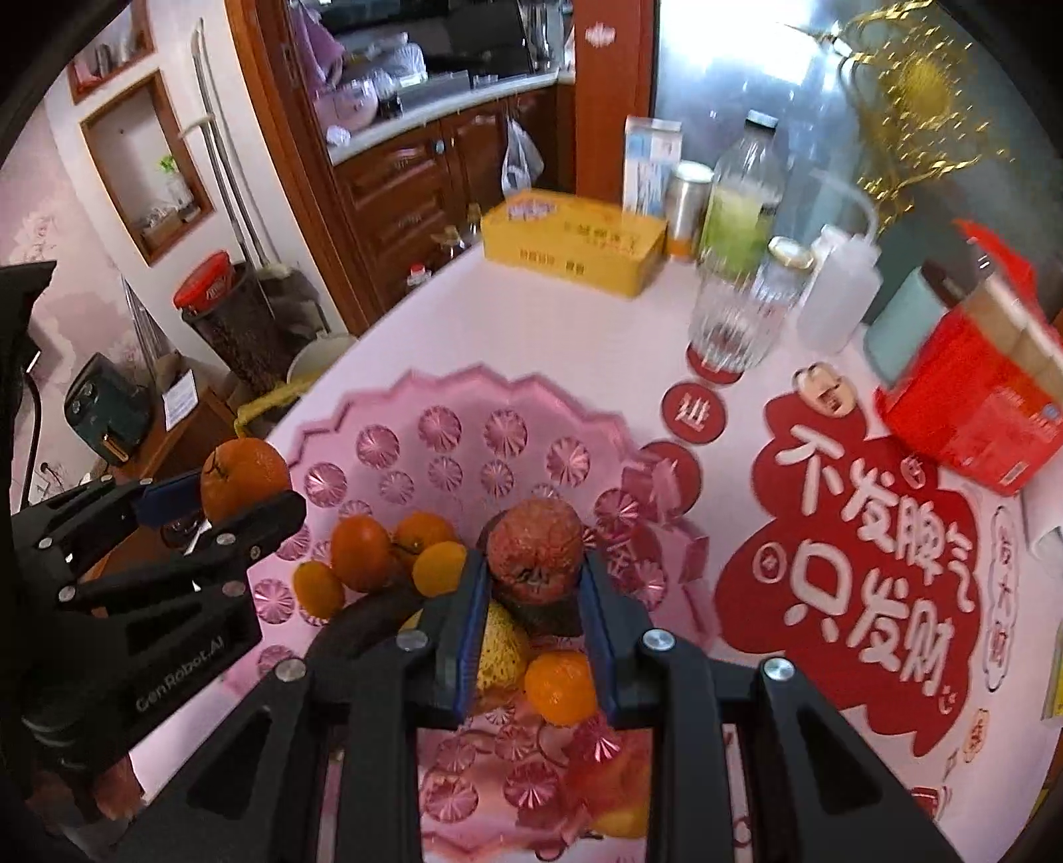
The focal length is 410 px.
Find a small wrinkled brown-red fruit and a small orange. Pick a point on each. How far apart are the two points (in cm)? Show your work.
Small wrinkled brown-red fruit: at (537, 544), depth: about 10.7 cm
Small orange: at (559, 684), depth: about 16.2 cm
Offset in the image plane: about 8.0 cm
Depth offset = 16.2 - 10.7 = 5.5 cm
Straight-line distance = sqrt(offset in the image plane^2 + depth offset^2) = sqrt(8.0^2 + 5.5^2) = 9.7 cm
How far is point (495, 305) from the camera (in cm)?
37.7
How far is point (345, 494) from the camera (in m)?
0.245
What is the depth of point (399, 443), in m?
0.254
